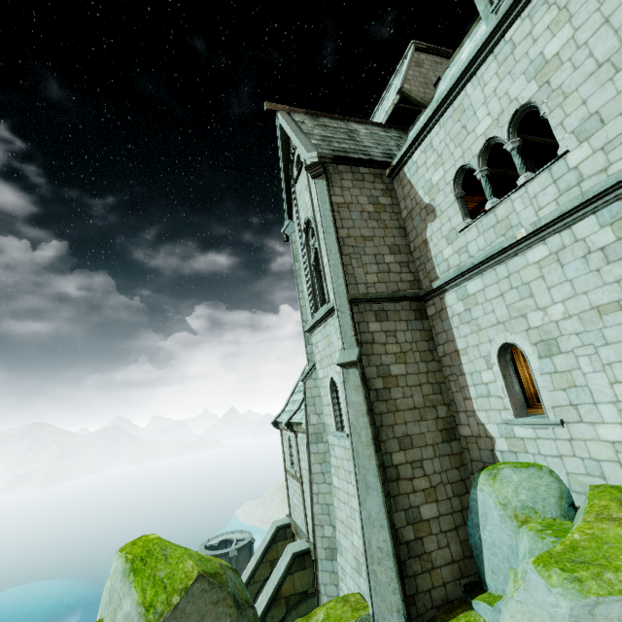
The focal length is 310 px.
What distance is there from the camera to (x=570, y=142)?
255 inches

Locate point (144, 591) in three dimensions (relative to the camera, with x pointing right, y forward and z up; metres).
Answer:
(-2.50, 4.67, -4.21)

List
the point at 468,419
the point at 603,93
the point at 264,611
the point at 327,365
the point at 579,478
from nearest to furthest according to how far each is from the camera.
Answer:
1. the point at 603,93
2. the point at 579,478
3. the point at 468,419
4. the point at 327,365
5. the point at 264,611

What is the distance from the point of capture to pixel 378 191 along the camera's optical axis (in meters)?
12.0

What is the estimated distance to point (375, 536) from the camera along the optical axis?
775 cm

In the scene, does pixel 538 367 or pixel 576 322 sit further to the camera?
pixel 538 367

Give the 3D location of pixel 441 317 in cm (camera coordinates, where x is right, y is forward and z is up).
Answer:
(430, 1023, -21)

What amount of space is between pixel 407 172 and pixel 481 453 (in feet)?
31.8

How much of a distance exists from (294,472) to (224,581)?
13.0m

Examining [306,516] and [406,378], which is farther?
[306,516]

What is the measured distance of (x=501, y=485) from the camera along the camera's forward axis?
296 inches

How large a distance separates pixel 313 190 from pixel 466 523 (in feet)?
39.2

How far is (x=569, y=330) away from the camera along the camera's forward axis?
6.65m

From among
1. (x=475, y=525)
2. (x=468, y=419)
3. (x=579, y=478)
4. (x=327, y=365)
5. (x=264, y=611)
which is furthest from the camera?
(x=264, y=611)

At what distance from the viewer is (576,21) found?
625 centimetres

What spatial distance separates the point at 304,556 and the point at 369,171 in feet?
58.1

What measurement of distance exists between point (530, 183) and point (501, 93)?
2.57 m

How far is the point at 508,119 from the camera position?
25.3 ft

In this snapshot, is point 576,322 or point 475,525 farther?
point 475,525

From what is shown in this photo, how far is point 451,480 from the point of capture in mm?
9094

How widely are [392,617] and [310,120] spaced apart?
57.8 ft

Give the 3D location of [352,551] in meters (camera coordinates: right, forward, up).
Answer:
(1.32, 9.94, -7.69)

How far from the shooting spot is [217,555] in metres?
37.2
